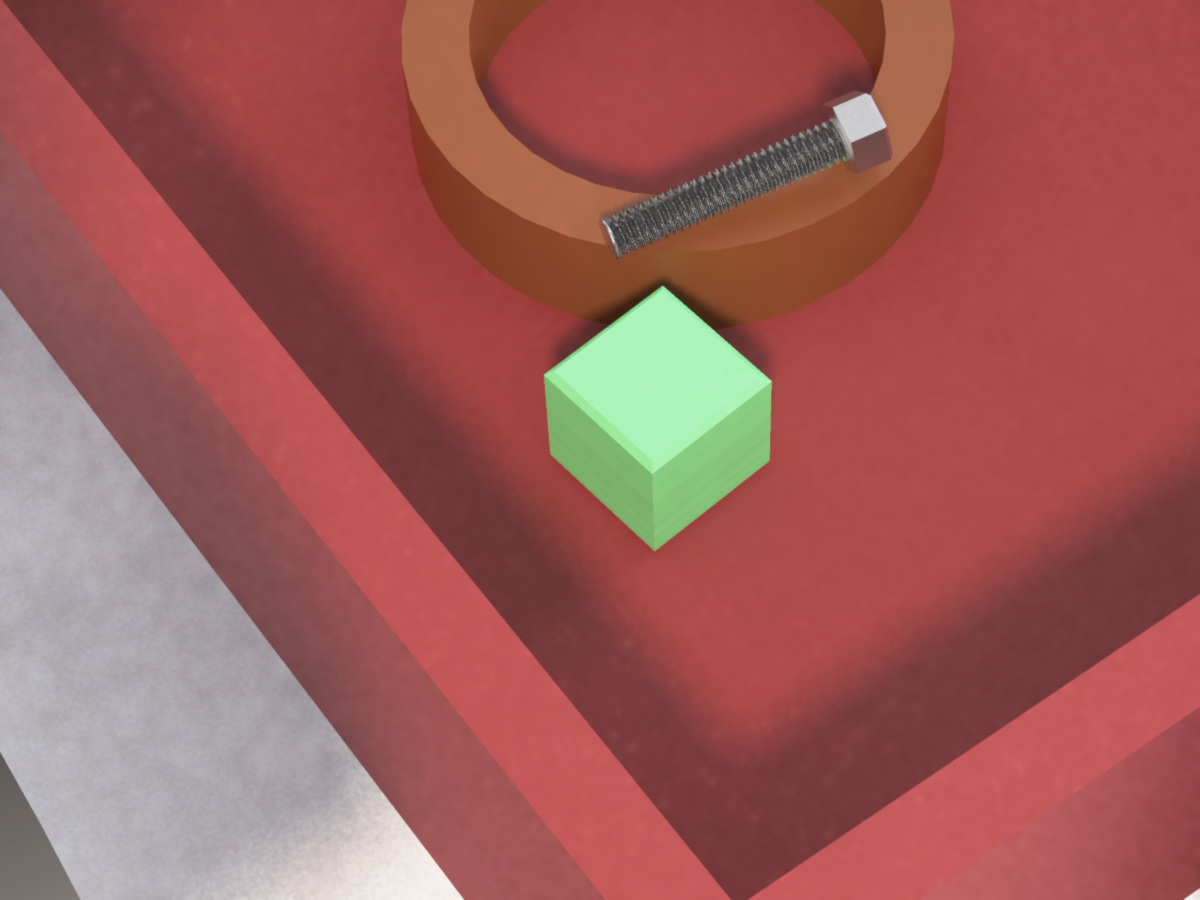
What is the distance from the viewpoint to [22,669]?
0.543 metres

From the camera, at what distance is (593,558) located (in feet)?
1.799

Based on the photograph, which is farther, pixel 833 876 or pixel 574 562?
pixel 574 562

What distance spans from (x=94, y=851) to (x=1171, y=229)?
22.3cm

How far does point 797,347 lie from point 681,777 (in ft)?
0.290

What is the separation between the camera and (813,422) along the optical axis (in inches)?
22.13

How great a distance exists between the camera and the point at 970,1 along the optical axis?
0.614 metres

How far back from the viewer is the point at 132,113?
0.605 meters

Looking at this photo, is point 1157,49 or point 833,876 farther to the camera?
point 1157,49

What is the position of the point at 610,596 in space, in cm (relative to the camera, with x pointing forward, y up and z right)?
(54.4, -2.5, 0.2)

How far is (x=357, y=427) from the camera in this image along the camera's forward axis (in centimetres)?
56.4

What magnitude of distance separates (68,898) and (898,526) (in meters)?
0.276

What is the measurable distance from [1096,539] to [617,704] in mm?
88

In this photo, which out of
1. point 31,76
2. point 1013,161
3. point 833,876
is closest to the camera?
point 833,876

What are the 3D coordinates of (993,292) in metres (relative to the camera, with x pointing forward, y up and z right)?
(0.576, 0.028, 0.071)

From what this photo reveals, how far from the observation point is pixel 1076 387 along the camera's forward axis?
0.564m

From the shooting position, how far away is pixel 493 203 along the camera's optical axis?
562 millimetres
